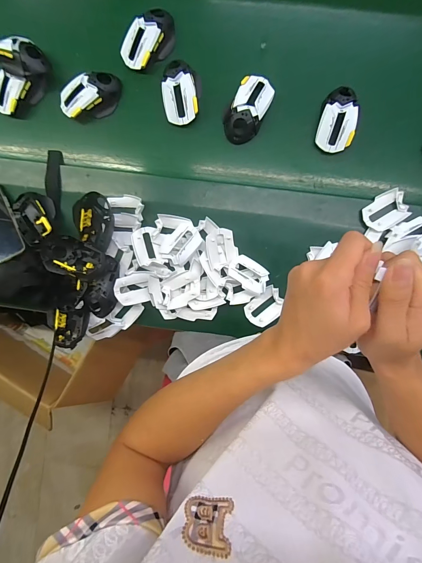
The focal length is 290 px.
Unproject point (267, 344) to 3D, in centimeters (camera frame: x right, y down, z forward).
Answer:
(5.4, 6.0, 27.8)

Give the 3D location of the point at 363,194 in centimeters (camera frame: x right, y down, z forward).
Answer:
(28.5, -16.3, 54.8)

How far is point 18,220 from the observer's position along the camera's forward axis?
1.801ft

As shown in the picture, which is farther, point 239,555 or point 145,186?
point 145,186

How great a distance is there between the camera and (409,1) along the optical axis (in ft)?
1.717

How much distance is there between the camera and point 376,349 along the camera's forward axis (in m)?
0.255

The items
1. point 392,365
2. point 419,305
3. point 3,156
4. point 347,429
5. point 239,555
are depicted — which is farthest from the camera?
point 3,156

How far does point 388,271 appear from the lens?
22.9cm

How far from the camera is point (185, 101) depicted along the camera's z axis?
1.748 feet

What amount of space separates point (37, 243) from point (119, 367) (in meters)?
0.370

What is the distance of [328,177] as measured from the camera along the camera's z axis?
0.555m

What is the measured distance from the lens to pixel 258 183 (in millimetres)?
560

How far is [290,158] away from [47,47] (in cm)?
52.2

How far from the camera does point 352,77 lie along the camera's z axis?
541 millimetres

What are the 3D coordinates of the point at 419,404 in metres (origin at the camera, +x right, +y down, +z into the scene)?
(0.199, 0.117, 0.279)

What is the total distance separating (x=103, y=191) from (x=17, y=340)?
2.008ft

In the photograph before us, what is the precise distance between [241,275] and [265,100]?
32.0 cm

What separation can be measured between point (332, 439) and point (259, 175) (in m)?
0.453

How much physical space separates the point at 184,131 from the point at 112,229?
0.768ft

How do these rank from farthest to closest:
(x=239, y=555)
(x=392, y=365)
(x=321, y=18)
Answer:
1. (x=321, y=18)
2. (x=392, y=365)
3. (x=239, y=555)

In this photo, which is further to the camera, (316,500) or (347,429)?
(347,429)

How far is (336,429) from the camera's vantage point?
11.86 inches

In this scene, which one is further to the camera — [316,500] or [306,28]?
[306,28]
